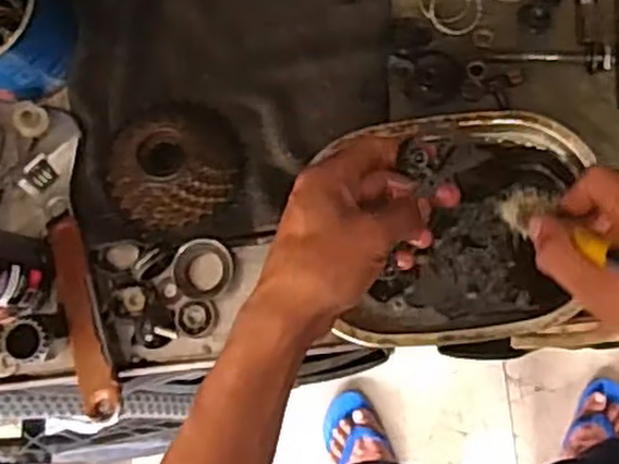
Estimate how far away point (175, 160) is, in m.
0.567
